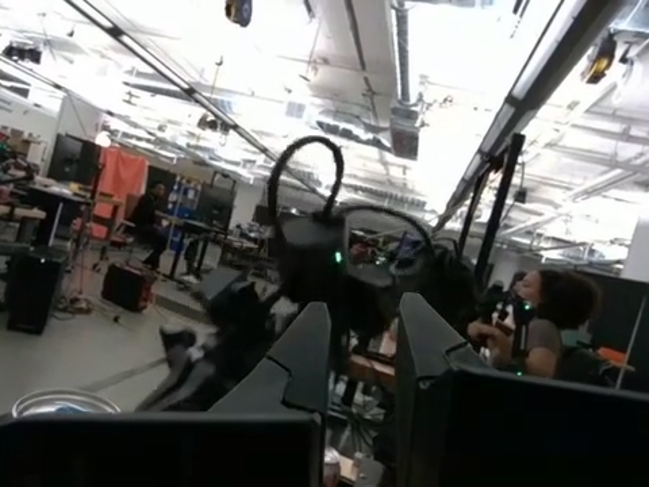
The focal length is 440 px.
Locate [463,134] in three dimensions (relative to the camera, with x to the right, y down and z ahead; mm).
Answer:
(1633, -1292, 5345)

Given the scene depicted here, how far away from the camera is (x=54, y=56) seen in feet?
16.93

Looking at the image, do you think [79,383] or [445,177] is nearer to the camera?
[79,383]

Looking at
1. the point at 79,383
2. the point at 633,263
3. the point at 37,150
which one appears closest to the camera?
the point at 79,383

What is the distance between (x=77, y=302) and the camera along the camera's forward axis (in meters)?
3.78

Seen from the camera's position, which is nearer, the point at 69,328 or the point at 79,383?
the point at 79,383

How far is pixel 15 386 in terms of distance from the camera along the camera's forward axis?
2330 millimetres

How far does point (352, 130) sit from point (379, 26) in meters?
2.02

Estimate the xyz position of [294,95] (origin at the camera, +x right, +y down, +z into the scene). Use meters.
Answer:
(-0.405, -1.930, 5.709)

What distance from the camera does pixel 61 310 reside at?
372.8 cm

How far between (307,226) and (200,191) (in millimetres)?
5664

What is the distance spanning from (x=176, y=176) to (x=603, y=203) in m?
5.25

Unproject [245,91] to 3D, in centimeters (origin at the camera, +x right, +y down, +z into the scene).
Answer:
(-107.0, -204.6, 583.6)

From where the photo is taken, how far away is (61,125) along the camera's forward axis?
16.345 ft

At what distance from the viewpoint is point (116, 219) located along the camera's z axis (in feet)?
17.23

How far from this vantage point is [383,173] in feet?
19.19

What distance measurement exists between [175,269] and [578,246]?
4.95 metres

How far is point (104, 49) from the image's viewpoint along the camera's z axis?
5215 mm

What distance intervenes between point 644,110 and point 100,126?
19.126 ft

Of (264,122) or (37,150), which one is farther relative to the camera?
(264,122)

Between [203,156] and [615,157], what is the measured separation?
4847 mm

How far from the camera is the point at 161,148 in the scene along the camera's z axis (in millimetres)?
5712

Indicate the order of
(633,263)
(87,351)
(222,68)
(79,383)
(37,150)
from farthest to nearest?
(222,68)
(633,263)
(37,150)
(87,351)
(79,383)
